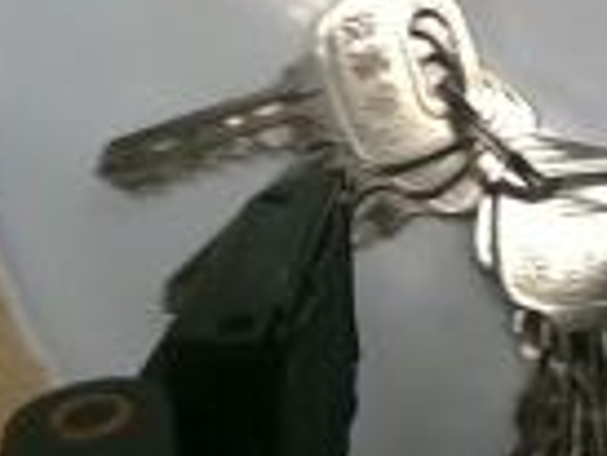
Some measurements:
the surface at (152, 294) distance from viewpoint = 0.131 m
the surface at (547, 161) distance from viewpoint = 0.123 m
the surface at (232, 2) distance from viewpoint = 0.134 m
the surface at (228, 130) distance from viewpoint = 0.130 m
